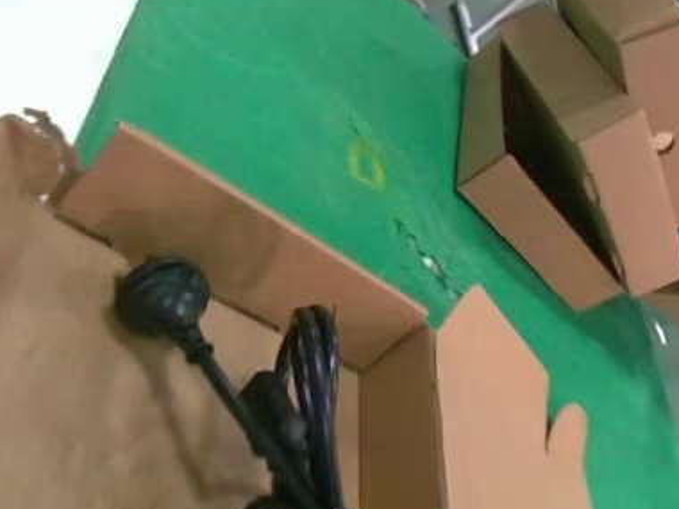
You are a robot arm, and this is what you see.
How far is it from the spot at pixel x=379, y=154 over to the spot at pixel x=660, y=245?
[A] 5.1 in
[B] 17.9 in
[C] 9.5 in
[C]

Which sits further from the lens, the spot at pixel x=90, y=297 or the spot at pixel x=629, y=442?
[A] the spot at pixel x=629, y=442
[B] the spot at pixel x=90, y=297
[A]

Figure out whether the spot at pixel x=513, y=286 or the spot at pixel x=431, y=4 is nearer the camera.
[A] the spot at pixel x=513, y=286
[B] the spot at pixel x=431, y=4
[A]

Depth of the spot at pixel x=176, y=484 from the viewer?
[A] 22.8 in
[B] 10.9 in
[B]

